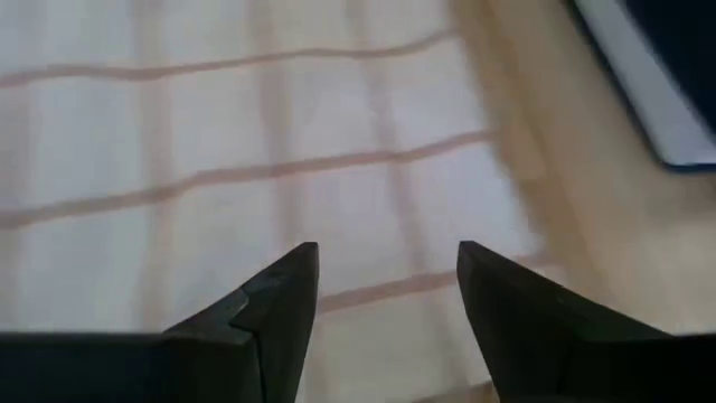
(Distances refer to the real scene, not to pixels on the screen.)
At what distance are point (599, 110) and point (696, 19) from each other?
0.197 ft

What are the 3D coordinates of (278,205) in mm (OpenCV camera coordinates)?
(-36, 1, 166)

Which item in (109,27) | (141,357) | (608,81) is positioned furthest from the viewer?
(608,81)

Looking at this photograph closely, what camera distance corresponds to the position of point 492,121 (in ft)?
0.693

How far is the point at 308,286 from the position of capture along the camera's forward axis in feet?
0.286

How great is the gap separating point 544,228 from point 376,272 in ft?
0.313

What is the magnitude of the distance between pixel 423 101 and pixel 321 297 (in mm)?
122

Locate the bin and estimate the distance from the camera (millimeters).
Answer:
(671, 67), 210 millimeters

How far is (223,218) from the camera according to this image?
15.9 cm

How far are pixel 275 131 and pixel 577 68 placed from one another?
20.6cm

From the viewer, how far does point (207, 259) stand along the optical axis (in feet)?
0.496

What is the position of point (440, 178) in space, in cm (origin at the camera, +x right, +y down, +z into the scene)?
(4.3, -1.3, 18.9)

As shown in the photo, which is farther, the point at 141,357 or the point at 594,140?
the point at 594,140

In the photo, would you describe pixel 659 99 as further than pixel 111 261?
Yes

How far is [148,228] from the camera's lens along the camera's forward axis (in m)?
0.151

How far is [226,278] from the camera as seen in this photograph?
0.150 metres

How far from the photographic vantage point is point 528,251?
18.4 centimetres

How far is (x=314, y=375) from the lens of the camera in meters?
0.143
